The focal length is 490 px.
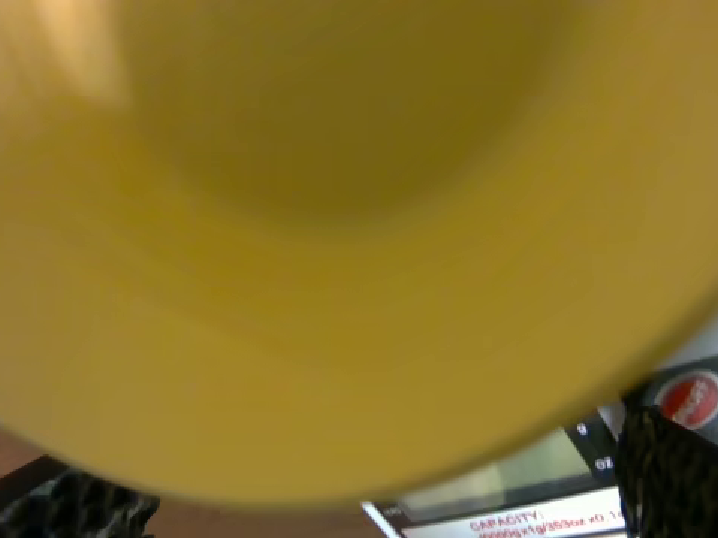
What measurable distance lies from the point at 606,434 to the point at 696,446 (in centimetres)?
2.4

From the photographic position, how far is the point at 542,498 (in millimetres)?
112

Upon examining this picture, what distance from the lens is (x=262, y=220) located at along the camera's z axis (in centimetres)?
9.5

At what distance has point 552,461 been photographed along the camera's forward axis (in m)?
0.10

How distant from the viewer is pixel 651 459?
84mm

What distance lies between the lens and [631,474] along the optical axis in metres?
0.09

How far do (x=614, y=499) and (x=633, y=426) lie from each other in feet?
0.08

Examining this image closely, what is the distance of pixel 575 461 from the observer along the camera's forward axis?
0.10 meters

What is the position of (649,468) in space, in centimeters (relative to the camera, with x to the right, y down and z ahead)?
(5.3, 3.6, 8.4)

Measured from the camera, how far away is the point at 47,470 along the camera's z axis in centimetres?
7.2

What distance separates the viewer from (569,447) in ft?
0.34

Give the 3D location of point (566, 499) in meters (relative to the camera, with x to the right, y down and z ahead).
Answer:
(0.048, 0.054, 0.109)

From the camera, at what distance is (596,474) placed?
0.10 meters

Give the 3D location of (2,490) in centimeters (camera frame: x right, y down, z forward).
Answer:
(-4.5, 2.8, 6.5)
